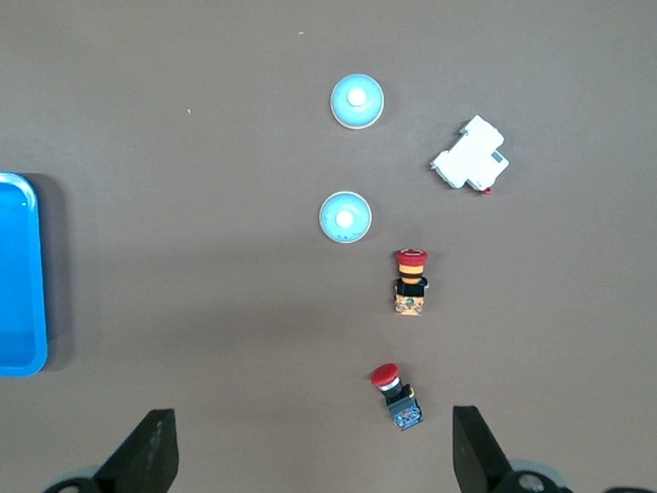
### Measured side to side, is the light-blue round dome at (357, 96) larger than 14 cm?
nope

